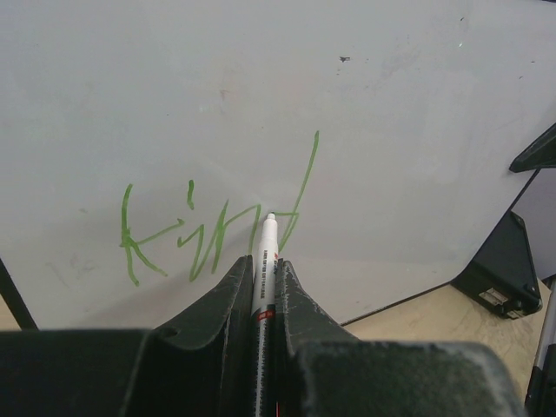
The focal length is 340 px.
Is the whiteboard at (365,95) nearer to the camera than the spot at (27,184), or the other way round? The spot at (27,184).
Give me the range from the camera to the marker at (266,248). 14.3 cm.
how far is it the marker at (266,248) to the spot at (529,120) 24.4 cm.
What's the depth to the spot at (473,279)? 49.2 cm.
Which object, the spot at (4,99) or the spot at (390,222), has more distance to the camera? The spot at (390,222).
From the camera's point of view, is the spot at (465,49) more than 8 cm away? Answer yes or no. Yes.
